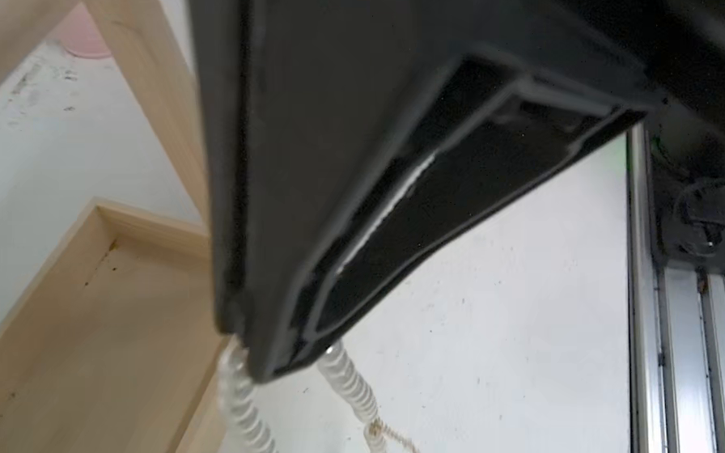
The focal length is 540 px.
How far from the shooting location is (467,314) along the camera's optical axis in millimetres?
372

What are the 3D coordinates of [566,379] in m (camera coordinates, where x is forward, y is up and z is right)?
(0.341, -0.093, 0.133)

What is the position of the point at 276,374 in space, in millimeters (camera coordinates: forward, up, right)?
(98, -25, -15)

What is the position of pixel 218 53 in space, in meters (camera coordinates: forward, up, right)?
(0.066, 0.019, -0.016)

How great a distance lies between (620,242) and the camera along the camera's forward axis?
15.34 inches

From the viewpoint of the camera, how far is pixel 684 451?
30.9 centimetres

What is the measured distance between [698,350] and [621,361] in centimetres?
5.3

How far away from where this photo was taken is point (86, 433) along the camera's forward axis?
1.163ft

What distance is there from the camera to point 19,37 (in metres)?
0.178

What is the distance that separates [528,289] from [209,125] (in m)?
0.338

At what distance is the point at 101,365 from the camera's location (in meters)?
0.378

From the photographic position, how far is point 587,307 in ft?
1.198

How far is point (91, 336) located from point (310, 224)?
37.8 cm

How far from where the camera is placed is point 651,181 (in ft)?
1.329

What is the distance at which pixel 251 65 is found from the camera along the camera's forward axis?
0.063 m

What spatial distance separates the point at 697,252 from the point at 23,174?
0.531m
